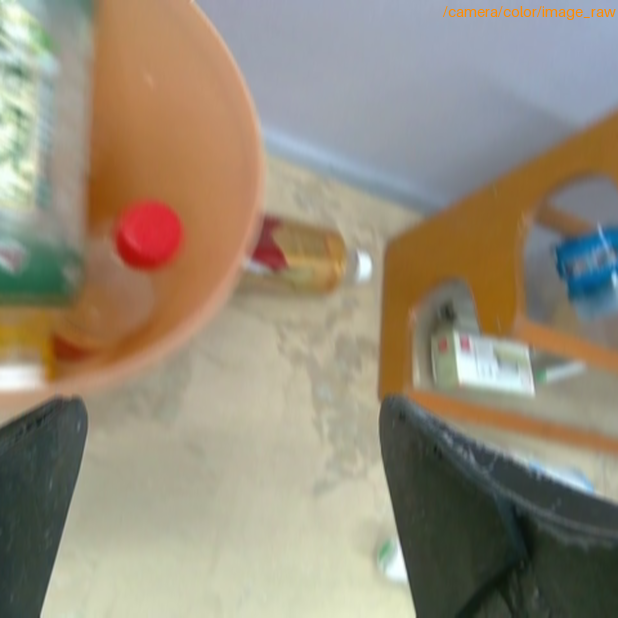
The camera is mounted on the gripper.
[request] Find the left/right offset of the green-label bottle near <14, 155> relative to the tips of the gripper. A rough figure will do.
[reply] left by 10 centimetres
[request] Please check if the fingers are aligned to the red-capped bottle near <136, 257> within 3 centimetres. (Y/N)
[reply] N
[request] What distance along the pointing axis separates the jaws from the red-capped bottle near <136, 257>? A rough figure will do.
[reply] 11 centimetres
